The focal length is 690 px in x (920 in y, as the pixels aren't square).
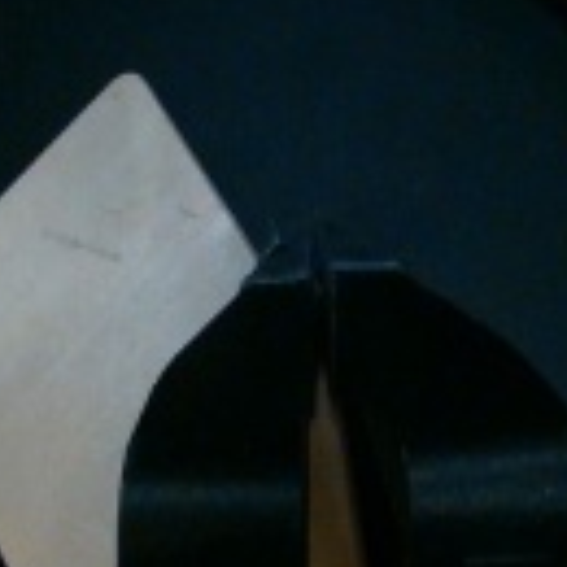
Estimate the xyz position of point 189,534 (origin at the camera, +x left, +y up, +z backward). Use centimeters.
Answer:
(1.0, -1.9, -7.4)

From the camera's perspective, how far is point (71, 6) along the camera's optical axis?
27.7cm

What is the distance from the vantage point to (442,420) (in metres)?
0.08

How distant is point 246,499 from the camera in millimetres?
74

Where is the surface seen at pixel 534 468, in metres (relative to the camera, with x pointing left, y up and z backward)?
(-0.026, -0.014, -0.074)

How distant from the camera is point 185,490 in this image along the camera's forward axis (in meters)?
0.07

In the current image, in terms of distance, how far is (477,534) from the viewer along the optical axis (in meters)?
0.07

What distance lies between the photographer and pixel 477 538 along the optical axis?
0.07 m

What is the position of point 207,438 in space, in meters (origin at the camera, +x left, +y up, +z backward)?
(0.008, -0.013, -0.078)

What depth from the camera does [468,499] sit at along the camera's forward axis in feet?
0.24

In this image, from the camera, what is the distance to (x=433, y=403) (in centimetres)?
8.1

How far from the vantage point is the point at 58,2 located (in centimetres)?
27.8

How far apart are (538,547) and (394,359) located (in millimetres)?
24
